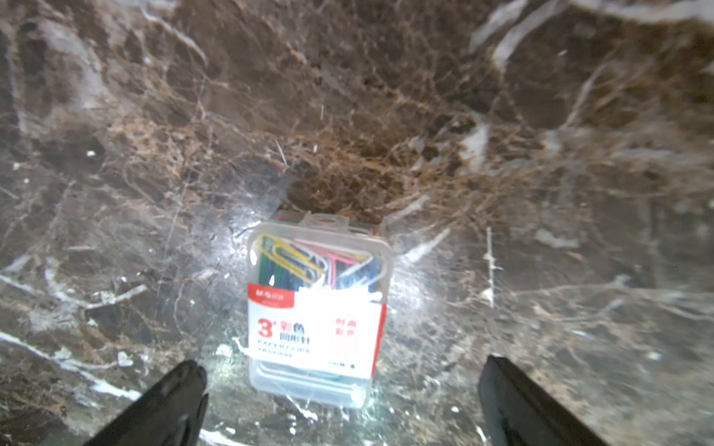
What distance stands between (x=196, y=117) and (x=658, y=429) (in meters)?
0.239

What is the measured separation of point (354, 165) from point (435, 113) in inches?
1.31

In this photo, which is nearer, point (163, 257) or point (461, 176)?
point (461, 176)

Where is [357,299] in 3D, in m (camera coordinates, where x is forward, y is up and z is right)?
(0.102, -0.024, 0.000)

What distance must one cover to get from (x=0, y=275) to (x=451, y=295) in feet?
0.750

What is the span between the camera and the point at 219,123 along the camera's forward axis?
0.108m

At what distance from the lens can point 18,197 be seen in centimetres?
12.7

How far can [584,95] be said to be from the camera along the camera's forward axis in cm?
9.6

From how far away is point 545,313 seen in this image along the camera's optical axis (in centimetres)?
12.7

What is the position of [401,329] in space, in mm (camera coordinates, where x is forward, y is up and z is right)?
(135, -44, 20)

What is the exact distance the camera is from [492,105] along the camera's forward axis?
99mm

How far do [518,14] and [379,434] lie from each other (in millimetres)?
185

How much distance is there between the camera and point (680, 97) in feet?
0.309

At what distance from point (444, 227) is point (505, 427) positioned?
0.199 feet

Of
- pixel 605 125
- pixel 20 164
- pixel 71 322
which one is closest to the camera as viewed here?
pixel 605 125

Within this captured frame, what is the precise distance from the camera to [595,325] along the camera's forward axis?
12.7 centimetres

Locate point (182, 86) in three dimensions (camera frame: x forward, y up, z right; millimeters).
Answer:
(104, 48, -65)

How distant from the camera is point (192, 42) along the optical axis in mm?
98

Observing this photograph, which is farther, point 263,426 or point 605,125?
point 263,426

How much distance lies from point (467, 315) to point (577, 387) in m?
0.062

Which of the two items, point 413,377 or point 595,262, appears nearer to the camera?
point 595,262

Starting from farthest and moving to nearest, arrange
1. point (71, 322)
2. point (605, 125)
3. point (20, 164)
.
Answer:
point (71, 322) → point (20, 164) → point (605, 125)

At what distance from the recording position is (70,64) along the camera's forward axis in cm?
10.3
